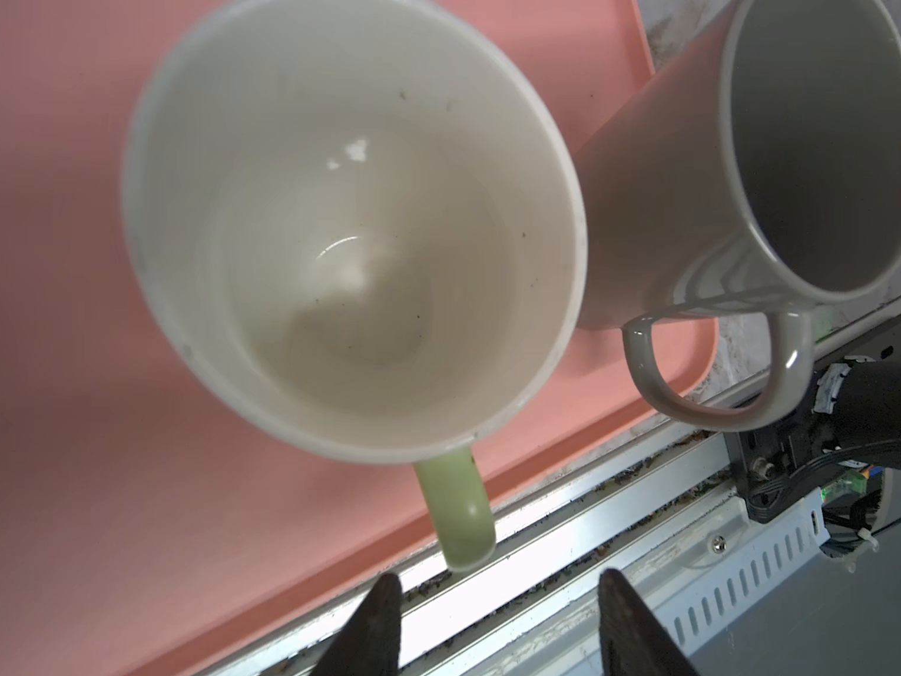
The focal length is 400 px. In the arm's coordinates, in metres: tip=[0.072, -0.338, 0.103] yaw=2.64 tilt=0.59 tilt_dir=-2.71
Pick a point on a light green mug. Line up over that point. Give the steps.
Light green mug: at (323, 89)
Spot straight below the gripper: (418, 492)
Error right in the image ~ -0.037 m
Error up in the image ~ 0.107 m
Image right, in the arm's axes = (cos(yaw), sin(yaw)) = (cos(2.64), sin(2.64)) = (-0.877, 0.481)
Image up, in the arm's axes = (-sin(yaw), cos(yaw)) = (-0.481, -0.877)
Move = error right * image right + error up * image up = -0.037 * (-0.877, 0.481) + 0.107 * (-0.481, -0.877) = (-0.019, -0.112) m
Goal = tip + move = (0.072, -0.338) + (-0.019, -0.112) = (0.053, -0.450) m
Length of the move = sqrt((-0.019)**2 + (-0.112)**2) = 0.114 m
Lined up before the move (within 0.02 m)? 0.114 >= 0.02, so no
